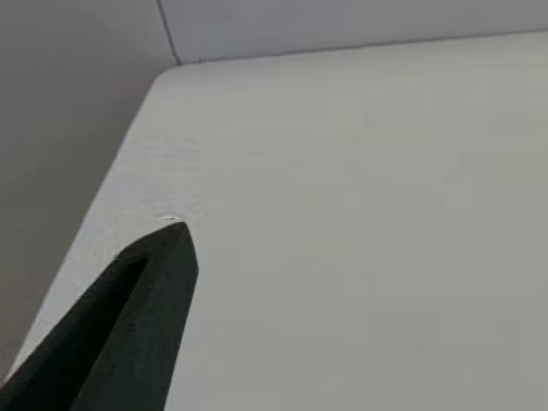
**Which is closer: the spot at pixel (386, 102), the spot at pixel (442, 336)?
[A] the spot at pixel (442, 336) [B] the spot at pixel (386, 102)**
A

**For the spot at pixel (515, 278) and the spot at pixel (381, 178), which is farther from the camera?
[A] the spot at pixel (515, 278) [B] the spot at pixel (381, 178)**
B

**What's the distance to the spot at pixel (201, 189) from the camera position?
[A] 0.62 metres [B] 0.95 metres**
A

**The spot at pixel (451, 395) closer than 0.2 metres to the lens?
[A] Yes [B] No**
B

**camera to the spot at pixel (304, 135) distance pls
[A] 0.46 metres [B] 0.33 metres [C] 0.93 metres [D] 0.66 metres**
D

